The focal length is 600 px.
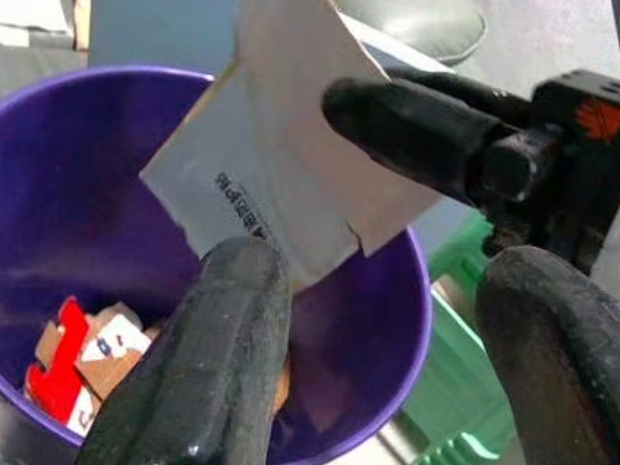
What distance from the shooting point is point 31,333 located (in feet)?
1.536

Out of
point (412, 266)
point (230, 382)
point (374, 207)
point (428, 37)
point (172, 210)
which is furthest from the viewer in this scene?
point (428, 37)

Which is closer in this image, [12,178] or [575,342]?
[575,342]

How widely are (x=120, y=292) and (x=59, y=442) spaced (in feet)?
0.993

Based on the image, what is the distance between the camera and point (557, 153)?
14.9 cm

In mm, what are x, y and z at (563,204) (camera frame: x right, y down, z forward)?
(67, -7, 153)

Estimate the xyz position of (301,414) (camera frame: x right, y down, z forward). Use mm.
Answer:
(-6, 142, 471)

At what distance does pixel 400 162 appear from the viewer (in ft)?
0.609

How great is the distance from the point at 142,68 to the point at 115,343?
0.251 m

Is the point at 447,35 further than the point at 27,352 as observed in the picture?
Yes

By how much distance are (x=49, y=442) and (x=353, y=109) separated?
0.197 meters

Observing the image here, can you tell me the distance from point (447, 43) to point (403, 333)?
514 millimetres

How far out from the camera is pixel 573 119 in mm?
149

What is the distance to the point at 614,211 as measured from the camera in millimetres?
140

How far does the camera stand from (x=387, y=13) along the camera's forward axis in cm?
76.1

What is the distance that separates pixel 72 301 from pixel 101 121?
0.175 meters

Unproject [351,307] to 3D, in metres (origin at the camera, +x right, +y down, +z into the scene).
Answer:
(0.032, 0.057, 0.459)

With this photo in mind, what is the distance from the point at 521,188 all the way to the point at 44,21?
67.4 cm

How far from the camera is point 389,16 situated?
75.8 centimetres

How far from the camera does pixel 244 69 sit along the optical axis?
0.882 ft

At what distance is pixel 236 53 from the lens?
26.7cm

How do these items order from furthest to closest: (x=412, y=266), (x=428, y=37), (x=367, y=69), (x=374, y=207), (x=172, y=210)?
(x=428, y=37) > (x=412, y=266) > (x=172, y=210) > (x=374, y=207) > (x=367, y=69)

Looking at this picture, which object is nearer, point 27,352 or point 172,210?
point 172,210
